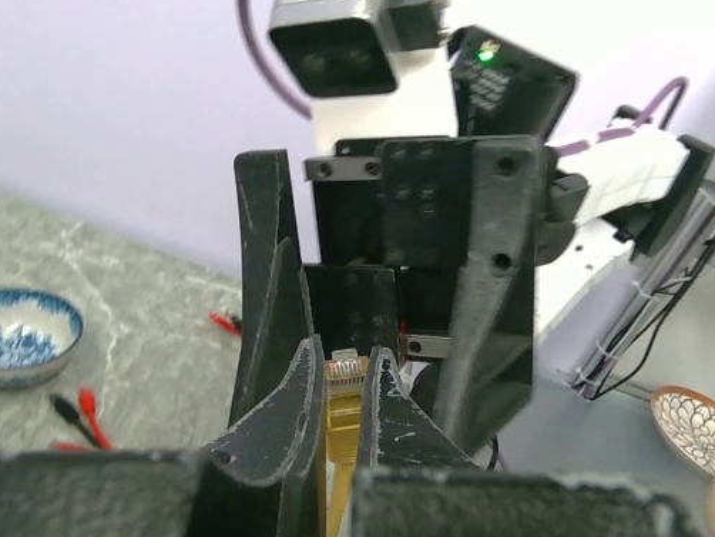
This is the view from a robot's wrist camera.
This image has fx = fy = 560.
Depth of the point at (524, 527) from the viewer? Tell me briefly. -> Measured from the camera, the point at (524, 527) is 3.0 cm away.
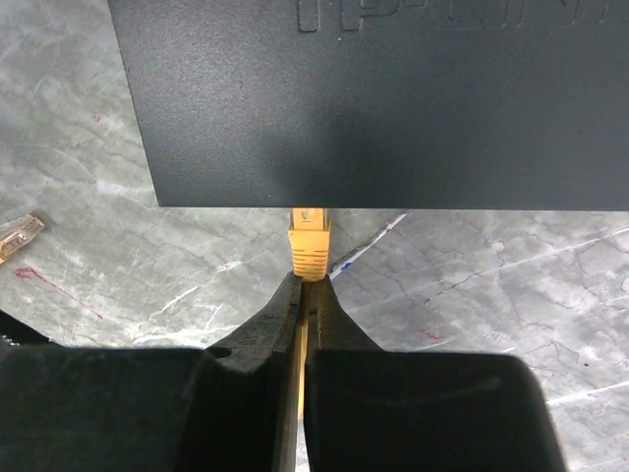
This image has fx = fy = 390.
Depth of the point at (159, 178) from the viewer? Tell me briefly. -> Measured from the camera, the point at (159, 178) is 10.5 cm away.
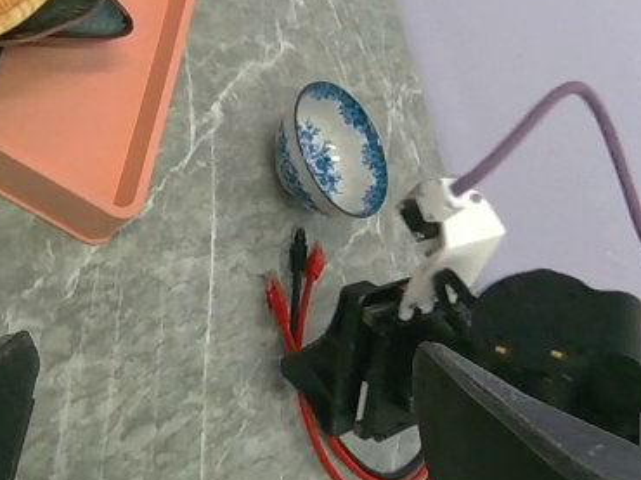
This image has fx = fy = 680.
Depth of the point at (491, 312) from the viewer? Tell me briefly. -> Measured from the camera, the point at (491, 312) is 30.9 cm away.
